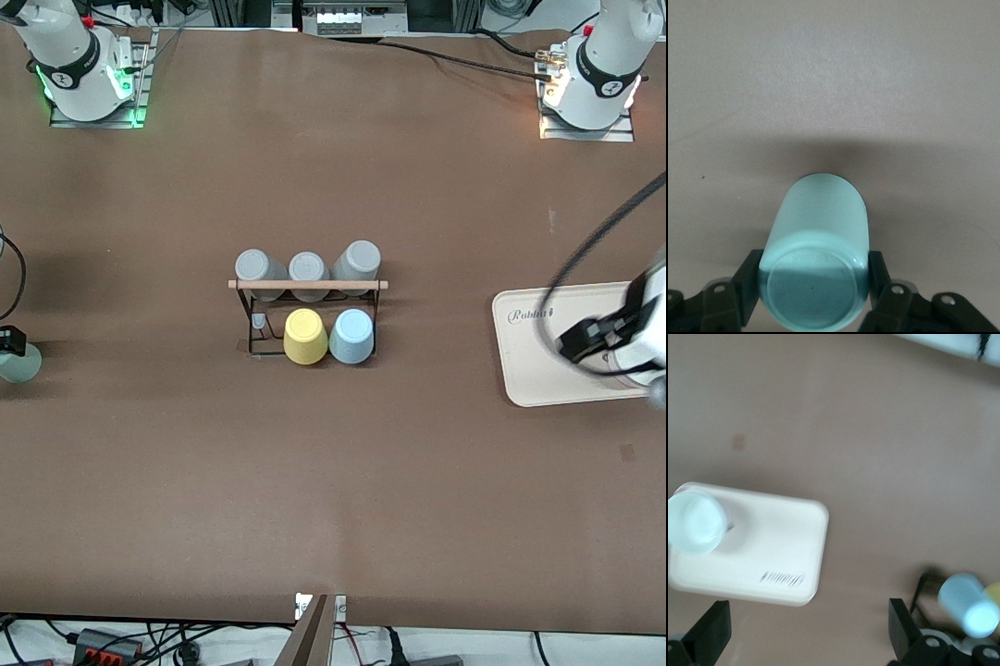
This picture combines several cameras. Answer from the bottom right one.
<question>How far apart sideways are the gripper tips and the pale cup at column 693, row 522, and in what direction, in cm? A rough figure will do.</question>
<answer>Left 26 cm.</answer>
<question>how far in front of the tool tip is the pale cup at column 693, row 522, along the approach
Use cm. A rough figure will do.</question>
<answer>Approx. 37 cm.</answer>
